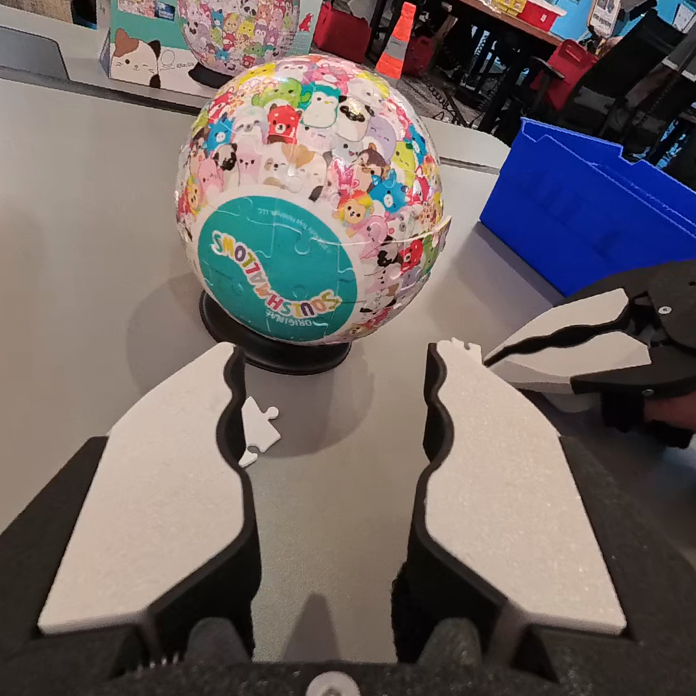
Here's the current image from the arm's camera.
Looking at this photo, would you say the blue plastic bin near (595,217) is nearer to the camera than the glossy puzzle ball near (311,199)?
no
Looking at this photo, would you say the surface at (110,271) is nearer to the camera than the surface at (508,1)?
yes
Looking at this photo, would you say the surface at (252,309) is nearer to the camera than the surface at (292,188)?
no
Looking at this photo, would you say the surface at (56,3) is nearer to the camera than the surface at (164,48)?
no
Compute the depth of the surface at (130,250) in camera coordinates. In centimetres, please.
27 cm
